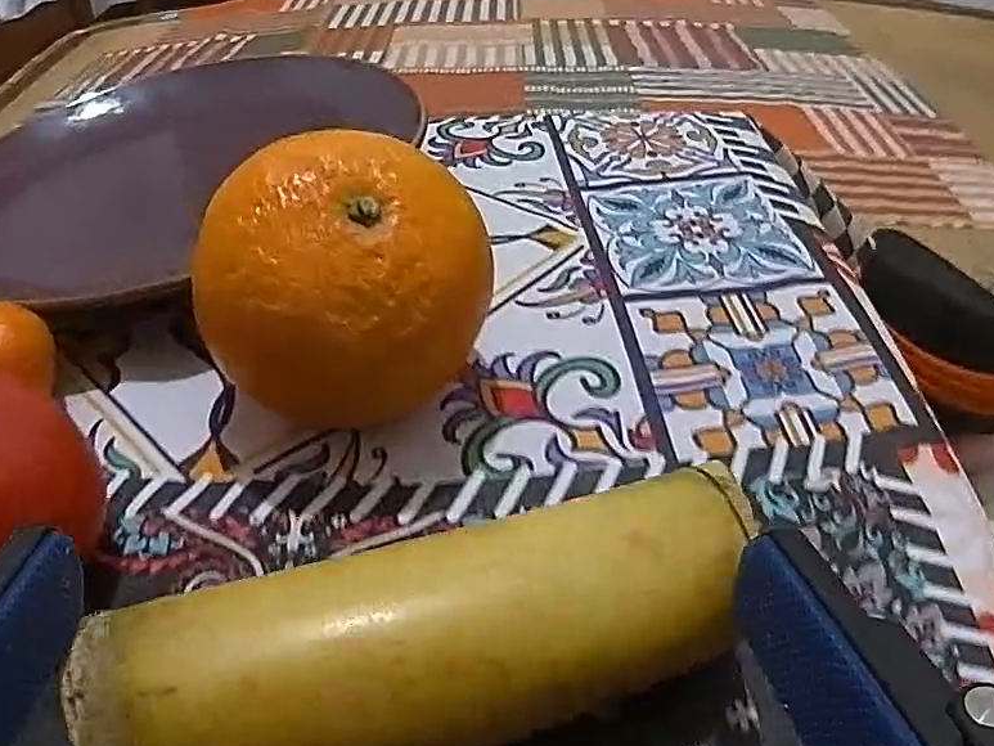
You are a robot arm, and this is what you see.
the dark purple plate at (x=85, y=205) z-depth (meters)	0.28
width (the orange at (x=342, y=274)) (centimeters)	6
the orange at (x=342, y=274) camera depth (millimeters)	152
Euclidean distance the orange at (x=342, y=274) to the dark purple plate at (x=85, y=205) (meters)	0.17
